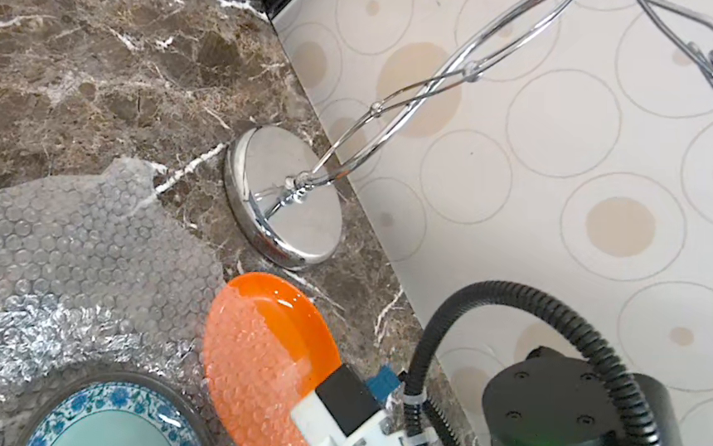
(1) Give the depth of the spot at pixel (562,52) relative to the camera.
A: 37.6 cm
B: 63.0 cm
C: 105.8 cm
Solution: B: 63.0 cm
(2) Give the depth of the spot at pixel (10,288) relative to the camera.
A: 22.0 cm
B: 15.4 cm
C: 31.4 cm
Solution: C: 31.4 cm
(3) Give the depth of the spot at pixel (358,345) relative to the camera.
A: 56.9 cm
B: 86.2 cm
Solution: A: 56.9 cm
